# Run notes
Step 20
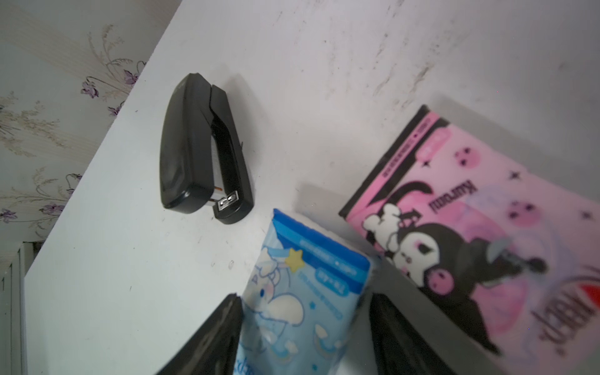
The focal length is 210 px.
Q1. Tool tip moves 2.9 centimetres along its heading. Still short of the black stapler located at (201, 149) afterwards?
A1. Yes

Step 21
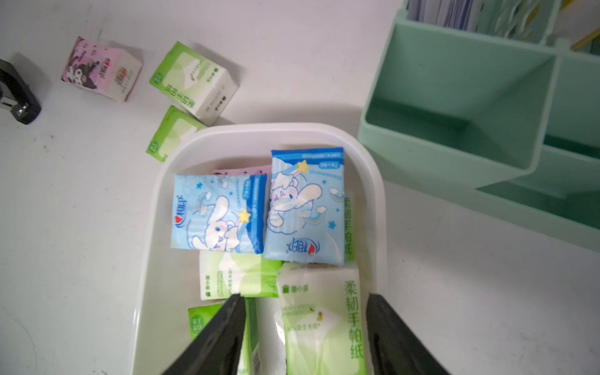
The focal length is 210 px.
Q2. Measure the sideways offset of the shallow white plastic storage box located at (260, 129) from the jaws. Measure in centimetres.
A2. Left 3.0 centimetres

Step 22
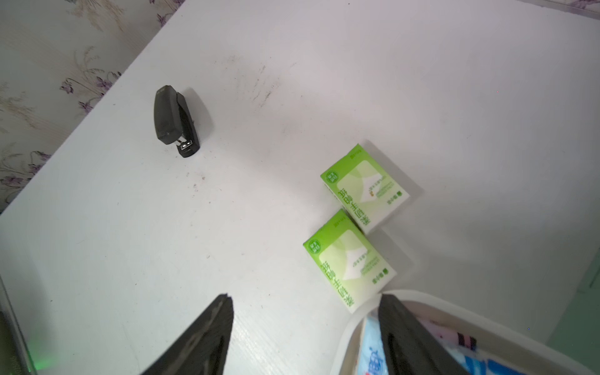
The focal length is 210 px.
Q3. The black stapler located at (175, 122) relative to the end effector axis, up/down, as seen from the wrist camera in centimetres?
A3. Up 3.6 centimetres

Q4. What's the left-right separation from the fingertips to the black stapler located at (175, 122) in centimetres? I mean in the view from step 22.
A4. Left 16.5 centimetres

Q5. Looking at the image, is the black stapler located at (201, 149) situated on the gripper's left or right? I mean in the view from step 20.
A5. Left

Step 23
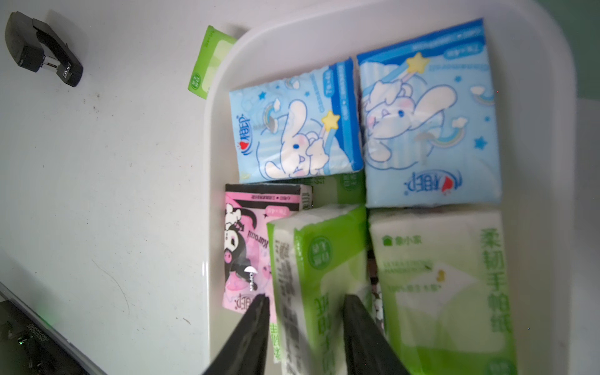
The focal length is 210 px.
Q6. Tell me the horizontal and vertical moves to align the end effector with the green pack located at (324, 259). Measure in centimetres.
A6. Right 0.8 centimetres, then up 3.0 centimetres

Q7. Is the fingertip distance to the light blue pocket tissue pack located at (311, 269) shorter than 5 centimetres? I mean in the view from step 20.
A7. Yes

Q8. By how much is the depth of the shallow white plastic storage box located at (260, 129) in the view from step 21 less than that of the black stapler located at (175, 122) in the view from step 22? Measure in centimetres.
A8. 12.2 centimetres

